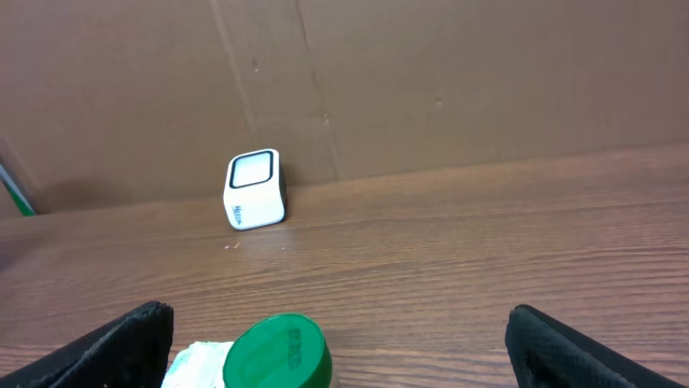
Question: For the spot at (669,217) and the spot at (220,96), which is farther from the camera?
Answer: The spot at (220,96)

